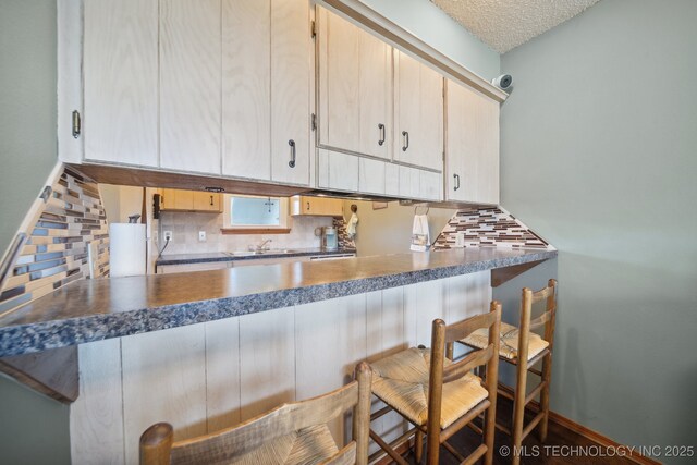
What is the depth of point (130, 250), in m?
0.930
